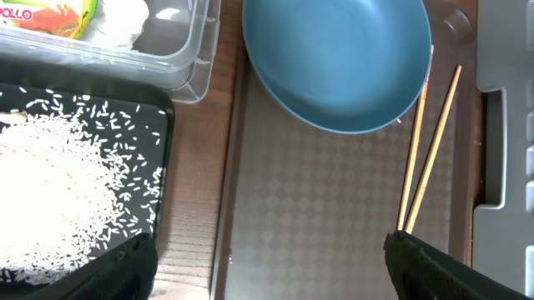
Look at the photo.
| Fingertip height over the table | 180 mm. |
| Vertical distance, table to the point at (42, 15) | 37 mm. |
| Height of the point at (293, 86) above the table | 0 mm. |
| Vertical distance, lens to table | 276 mm. |
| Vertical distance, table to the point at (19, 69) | 28 mm. |
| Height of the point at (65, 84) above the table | 17 mm. |
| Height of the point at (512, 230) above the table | 19 mm. |
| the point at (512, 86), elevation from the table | 18 mm. |
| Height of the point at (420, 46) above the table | 30 mm. |
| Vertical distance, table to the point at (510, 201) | 17 mm. |
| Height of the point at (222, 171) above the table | 0 mm. |
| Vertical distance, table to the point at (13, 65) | 33 mm. |
